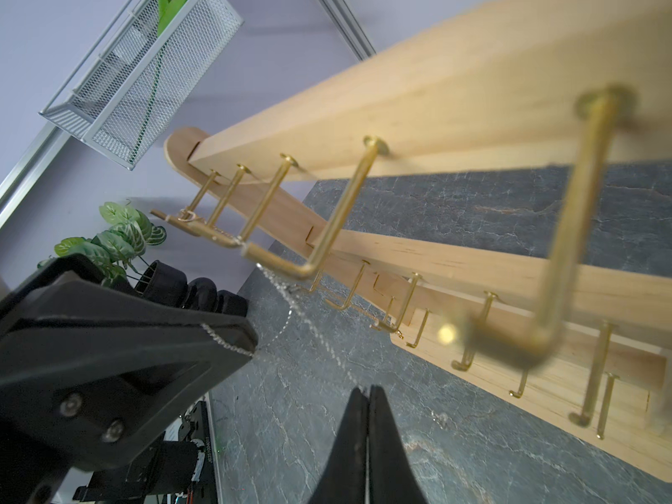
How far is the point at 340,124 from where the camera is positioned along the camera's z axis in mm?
65

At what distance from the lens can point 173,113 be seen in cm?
43.0

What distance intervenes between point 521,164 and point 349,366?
1.184 ft

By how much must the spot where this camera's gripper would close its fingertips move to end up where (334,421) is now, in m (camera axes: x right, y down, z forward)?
(-0.010, 0.145, 0.257)

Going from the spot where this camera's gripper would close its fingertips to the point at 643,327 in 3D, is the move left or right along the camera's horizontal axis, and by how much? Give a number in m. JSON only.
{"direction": "right", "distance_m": 0.088}

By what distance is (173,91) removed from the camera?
1.379 feet

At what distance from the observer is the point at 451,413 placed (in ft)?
0.869

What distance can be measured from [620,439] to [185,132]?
325 millimetres

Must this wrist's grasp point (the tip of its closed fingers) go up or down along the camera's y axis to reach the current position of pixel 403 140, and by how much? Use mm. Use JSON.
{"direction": "up", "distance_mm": 71}

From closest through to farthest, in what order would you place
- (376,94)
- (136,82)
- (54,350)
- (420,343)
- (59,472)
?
(376,94), (54,350), (59,472), (420,343), (136,82)

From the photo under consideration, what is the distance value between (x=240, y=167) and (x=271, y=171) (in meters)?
0.020

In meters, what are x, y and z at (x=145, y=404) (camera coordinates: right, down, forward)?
(-0.082, 0.061, 0.133)

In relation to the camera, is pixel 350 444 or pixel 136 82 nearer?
pixel 350 444

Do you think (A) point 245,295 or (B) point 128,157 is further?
(A) point 245,295

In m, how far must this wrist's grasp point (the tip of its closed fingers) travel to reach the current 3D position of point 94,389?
0.108

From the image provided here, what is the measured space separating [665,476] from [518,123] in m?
0.252

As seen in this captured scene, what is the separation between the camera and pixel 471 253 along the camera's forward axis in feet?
0.413

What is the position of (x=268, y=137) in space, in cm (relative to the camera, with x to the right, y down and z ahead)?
(-2.0, -3.3, 8.9)

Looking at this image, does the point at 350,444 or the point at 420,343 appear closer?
the point at 350,444

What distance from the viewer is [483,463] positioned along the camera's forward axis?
231 mm

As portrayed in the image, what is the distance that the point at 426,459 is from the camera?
0.264m

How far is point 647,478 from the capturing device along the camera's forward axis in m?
0.165

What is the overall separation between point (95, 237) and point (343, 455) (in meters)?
0.638

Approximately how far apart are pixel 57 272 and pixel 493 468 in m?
0.319

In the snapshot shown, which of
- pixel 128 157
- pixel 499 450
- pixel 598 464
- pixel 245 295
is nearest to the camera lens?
pixel 598 464

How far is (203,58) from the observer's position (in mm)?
419

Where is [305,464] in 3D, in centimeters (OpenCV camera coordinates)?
(-3.4, 24.1, 35.6)
